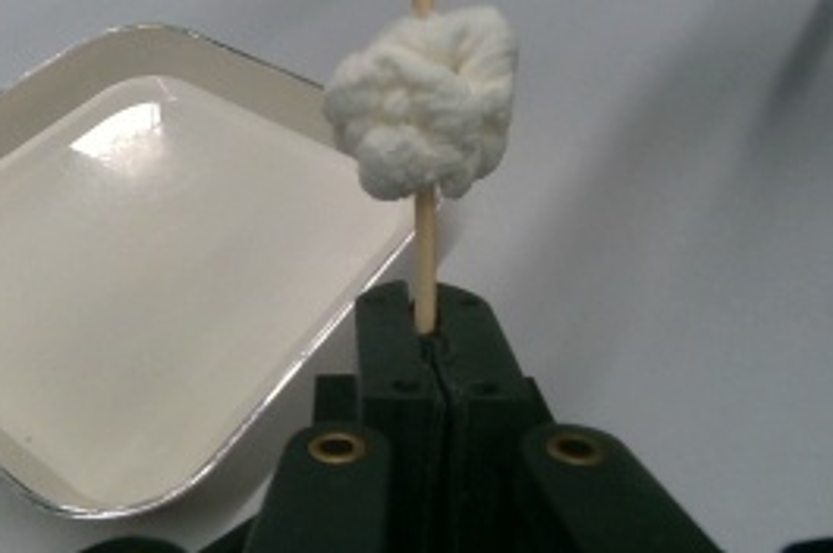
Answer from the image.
Query: Measure the width of the fluffy white marshmallow at (416, 105) from the image. Report lengths in inches. Digits only.
Result: 1.0
Query: Please compare the shallow white tray and the fluffy white marshmallow at (416, 105) and say which is nearer to the camera.
Result: fluffy white marshmallow
